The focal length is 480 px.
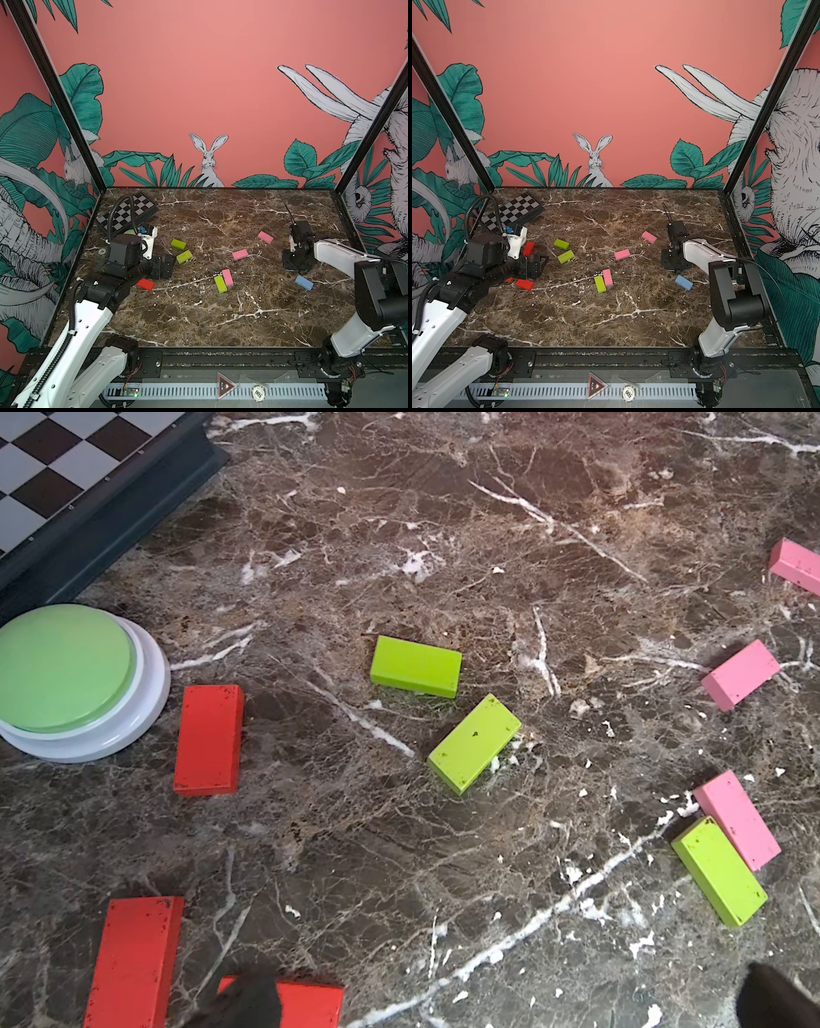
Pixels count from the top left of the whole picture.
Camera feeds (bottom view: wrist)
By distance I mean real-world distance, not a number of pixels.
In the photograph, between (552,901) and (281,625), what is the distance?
0.25 m

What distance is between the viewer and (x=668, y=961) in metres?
0.27

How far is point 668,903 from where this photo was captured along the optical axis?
284 millimetres

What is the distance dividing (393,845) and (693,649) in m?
0.27

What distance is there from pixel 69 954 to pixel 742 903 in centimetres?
38.1

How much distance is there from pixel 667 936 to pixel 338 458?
1.361 ft

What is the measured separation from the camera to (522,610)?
0.36 m

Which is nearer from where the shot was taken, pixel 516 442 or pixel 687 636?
pixel 687 636

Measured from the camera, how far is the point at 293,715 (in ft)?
1.08

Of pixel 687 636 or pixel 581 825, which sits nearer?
pixel 581 825

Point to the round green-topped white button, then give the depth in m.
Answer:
[60,667], 0.303 m

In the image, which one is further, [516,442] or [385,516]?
[516,442]

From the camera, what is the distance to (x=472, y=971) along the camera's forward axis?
0.27m

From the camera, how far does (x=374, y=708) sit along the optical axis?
1.087 feet

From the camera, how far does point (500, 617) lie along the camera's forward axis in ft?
1.17

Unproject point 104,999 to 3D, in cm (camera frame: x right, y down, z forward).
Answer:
(-14.2, 12.5, 26.3)

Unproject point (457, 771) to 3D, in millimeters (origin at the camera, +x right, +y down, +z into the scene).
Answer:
(32, 30, 301)

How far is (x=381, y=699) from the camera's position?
33.3 cm

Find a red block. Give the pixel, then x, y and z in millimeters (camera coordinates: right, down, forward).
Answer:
(309, 1020), at (-48, 143, 258)
